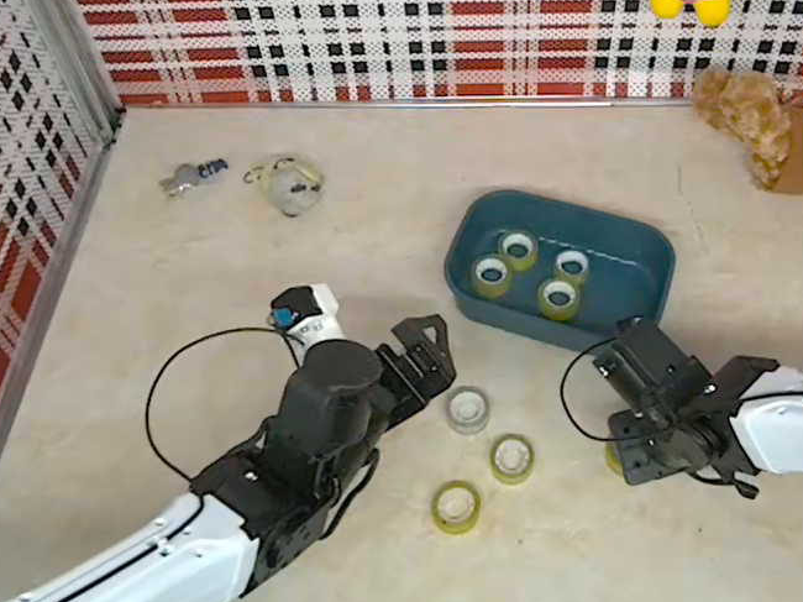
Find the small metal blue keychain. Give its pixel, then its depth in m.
(187, 178), 1.132 m
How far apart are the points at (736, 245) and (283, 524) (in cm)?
67.5
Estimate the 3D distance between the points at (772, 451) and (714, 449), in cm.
4.9
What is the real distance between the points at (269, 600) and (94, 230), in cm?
52.7
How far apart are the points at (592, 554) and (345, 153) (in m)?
0.60
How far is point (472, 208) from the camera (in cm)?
105.5
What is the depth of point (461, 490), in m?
0.89
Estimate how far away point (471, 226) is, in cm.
105.2
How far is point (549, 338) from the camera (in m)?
1.01
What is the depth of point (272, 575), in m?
0.62
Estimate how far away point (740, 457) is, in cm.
65.2
